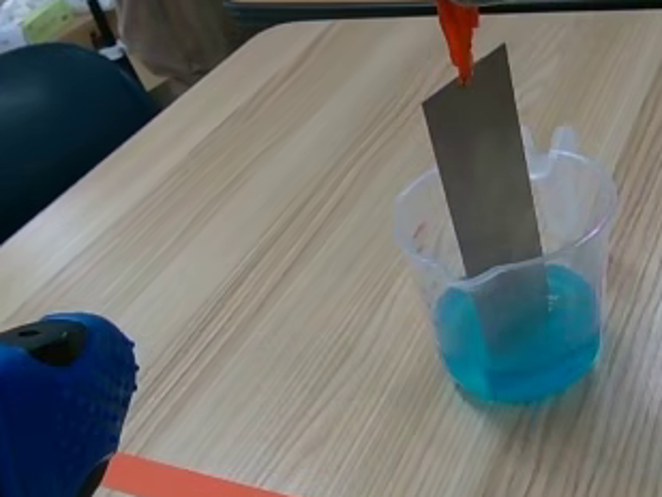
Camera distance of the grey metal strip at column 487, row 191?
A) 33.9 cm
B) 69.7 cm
A

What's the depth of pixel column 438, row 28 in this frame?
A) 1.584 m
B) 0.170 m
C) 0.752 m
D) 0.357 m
C

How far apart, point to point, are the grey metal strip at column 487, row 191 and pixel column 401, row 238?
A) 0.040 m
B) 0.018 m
A

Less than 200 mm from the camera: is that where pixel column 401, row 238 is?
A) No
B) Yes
A

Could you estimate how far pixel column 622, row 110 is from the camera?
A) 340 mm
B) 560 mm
B

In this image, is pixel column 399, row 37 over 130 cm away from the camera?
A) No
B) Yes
A

